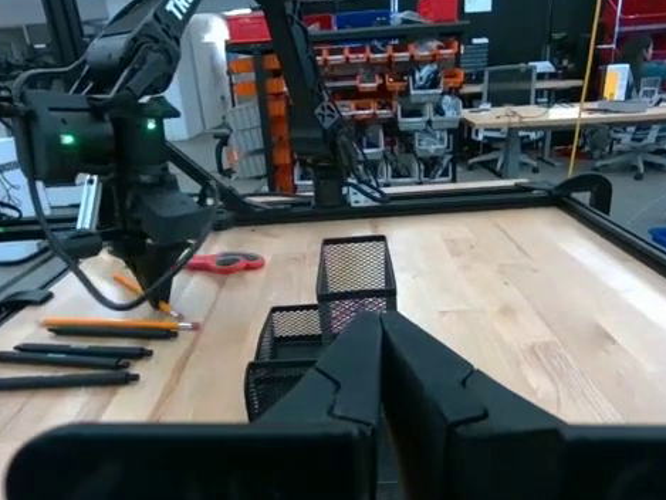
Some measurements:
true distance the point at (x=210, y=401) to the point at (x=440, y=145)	2.07 m
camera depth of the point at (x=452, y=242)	0.63 m
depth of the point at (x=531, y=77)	3.42 m
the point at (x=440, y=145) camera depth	2.24 m
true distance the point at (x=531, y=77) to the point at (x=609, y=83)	0.96 m
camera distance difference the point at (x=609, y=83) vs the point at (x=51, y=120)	2.15 m
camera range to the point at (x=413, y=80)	2.10 m
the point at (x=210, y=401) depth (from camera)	0.36 m
